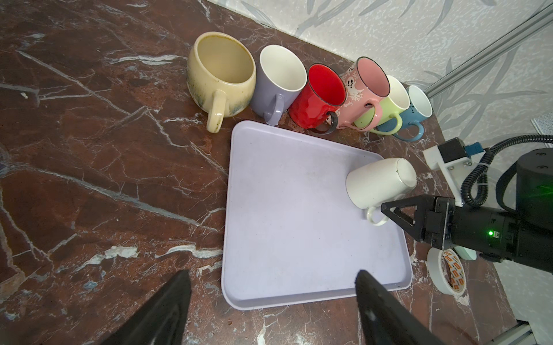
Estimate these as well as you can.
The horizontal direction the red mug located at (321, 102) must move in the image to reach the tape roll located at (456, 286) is right.
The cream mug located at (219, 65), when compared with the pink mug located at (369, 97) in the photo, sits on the left.
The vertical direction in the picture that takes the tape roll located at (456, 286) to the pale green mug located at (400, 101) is up.
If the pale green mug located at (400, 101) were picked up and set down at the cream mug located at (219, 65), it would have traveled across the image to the left.
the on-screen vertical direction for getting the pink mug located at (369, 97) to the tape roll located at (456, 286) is down
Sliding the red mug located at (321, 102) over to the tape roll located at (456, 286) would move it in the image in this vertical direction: down.
